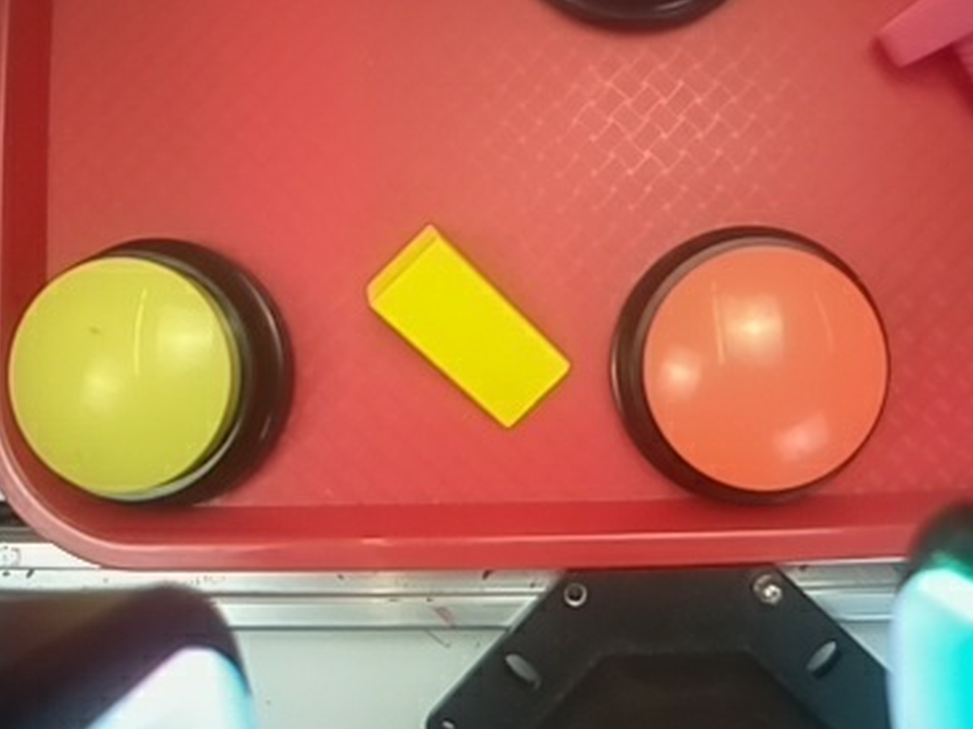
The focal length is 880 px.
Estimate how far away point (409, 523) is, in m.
0.278
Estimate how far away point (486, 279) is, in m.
0.285
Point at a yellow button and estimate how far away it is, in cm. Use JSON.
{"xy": [120, 369], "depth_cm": 24.4}
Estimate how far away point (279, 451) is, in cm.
28.3
